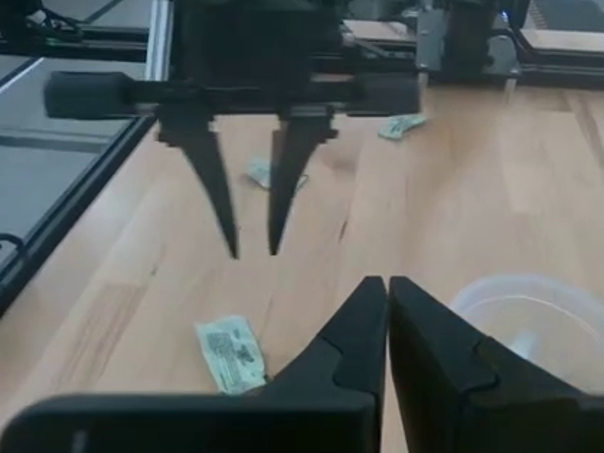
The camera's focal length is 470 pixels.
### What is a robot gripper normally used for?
It is used to grasp, hold and move objects.

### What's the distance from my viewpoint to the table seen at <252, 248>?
About 38.0 cm

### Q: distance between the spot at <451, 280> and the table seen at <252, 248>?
About 15.7 cm

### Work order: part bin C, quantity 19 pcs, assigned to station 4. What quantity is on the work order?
19 pcs

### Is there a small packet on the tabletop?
Yes, there are small pale green packets on it.

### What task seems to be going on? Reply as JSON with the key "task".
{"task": "picking up small packets from a table, perhaps to put them in a container"}

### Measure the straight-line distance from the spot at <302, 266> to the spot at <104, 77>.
About 19.5 cm

